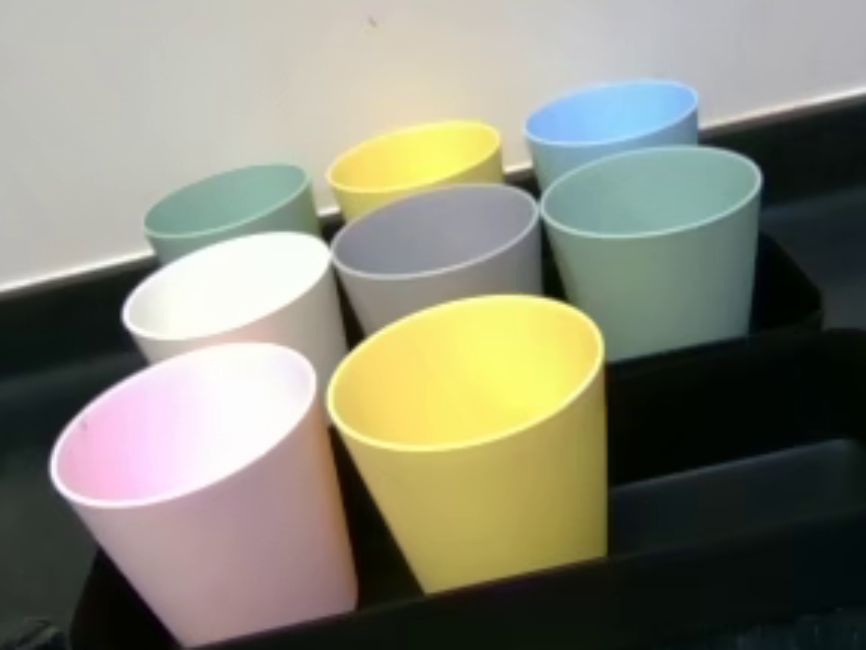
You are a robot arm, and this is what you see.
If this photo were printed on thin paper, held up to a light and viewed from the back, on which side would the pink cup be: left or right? right
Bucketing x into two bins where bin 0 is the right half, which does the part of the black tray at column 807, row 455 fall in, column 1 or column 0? column 0
